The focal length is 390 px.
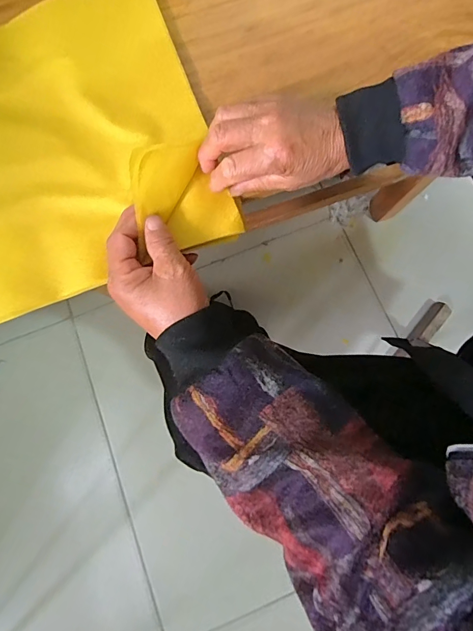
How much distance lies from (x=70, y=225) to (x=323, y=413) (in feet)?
0.841

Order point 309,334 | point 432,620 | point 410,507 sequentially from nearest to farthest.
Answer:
point 432,620
point 410,507
point 309,334

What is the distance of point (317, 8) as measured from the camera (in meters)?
0.363

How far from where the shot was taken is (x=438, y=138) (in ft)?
0.870

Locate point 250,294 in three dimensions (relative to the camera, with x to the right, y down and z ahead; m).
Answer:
(0.026, -0.050, 0.778)

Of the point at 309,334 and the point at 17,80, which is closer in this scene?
the point at 17,80

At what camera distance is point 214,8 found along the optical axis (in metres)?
0.360

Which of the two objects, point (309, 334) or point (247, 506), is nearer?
point (247, 506)

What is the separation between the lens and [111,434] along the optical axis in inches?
30.06

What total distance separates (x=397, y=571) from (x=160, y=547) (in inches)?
24.67

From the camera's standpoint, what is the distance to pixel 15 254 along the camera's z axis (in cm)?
31.8

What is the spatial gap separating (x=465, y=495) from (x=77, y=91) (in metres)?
0.427

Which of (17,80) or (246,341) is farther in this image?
(17,80)

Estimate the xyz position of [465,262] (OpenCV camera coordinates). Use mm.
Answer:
(475, -121, 826)

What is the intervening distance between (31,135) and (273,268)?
1.805ft

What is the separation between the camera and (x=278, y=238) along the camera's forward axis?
0.818 meters

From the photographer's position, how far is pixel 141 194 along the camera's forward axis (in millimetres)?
290

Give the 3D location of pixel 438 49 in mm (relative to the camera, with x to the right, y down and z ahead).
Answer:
(202, -268, 359)

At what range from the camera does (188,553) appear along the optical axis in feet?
2.515

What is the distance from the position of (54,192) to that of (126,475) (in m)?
0.582

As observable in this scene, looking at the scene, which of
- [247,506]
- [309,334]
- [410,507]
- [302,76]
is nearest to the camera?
[410,507]

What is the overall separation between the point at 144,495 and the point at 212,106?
676mm

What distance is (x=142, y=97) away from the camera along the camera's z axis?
338 millimetres
